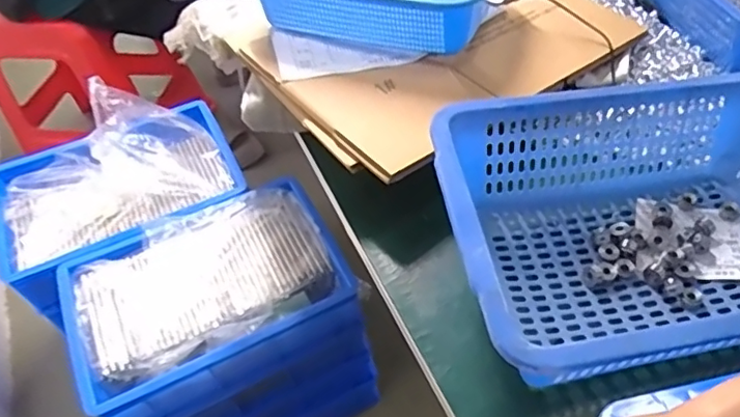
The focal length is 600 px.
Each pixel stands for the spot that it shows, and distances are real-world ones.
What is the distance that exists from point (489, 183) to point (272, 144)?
1.288 metres

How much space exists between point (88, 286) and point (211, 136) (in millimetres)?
383

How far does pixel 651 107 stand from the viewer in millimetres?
549

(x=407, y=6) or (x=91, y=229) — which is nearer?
(x=407, y=6)

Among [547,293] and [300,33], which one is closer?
[547,293]

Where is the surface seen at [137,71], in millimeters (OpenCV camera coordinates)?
(-669, -404, 1929)

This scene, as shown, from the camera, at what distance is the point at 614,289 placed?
20.66 inches

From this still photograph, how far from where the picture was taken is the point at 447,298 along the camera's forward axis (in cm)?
55.1

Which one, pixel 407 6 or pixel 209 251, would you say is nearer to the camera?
pixel 407 6

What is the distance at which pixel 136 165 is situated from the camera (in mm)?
1166

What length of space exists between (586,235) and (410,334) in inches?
7.92

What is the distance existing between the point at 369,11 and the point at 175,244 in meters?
0.618

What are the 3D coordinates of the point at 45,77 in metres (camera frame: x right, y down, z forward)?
(-0.827, -0.339, 1.740)

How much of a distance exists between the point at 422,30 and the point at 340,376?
70.6 cm

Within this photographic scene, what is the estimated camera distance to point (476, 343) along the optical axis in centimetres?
50.8

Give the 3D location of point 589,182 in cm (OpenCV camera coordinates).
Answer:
(22.4, -2.7, 58.5)

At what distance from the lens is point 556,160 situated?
57.1 centimetres

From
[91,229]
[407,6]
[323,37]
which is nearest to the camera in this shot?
[407,6]

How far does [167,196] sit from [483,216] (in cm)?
74.8

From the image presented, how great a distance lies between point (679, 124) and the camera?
0.562 m

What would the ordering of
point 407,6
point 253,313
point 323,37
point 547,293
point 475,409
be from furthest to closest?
point 253,313
point 323,37
point 407,6
point 547,293
point 475,409

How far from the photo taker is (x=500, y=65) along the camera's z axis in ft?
2.210

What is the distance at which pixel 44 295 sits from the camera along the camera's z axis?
1.140 meters
